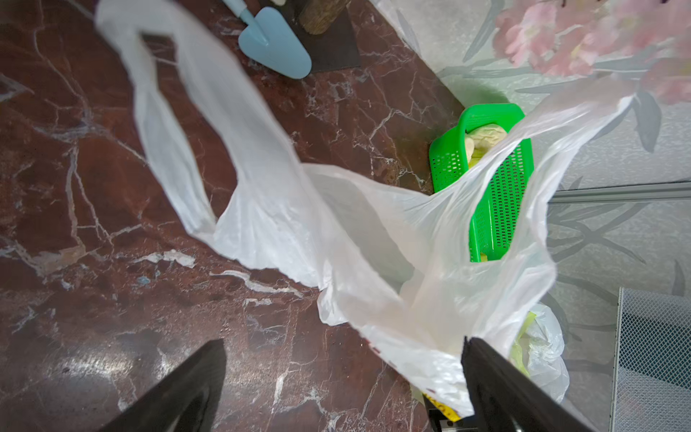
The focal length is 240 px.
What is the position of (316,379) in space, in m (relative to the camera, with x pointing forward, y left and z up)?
(0.363, 0.041, -0.231)

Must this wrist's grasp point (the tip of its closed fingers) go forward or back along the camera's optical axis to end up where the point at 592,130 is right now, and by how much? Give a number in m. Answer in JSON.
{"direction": "forward", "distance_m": 0.060}

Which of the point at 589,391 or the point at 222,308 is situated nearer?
the point at 222,308

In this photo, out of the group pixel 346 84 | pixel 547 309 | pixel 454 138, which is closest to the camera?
pixel 346 84

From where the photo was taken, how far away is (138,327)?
25.3 cm

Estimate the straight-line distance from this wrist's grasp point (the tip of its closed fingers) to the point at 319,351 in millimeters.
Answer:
308

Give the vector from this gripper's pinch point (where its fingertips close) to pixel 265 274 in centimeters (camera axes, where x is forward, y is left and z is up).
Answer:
(22.8, 10.5, -2.5)

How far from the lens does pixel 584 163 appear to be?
2.179 feet

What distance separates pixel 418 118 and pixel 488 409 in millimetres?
484

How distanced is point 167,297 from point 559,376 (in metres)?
0.723

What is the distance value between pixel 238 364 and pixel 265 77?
35.0 cm

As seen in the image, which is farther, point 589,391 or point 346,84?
point 589,391

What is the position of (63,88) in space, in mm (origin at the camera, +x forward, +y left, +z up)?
(225, 261, 110)

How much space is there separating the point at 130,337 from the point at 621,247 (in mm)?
1076

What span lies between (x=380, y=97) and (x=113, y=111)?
36.7 centimetres

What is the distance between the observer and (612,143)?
0.578m

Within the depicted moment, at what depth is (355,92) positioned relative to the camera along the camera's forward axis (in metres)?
0.405

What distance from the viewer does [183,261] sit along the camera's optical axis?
27.5cm

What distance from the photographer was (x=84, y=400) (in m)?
0.231

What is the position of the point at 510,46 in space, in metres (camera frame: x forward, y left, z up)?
(0.224, -0.154, 0.146)

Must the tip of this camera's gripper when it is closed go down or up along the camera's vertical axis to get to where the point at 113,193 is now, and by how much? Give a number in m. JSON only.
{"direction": "up", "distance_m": 0.070}

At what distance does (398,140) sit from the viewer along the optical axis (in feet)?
1.508

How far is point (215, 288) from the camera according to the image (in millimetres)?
291

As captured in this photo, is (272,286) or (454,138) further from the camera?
(454,138)

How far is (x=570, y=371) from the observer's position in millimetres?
662

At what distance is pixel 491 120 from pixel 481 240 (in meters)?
0.264

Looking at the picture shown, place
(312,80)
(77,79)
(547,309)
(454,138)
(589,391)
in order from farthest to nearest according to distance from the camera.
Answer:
(589,391)
(547,309)
(454,138)
(312,80)
(77,79)
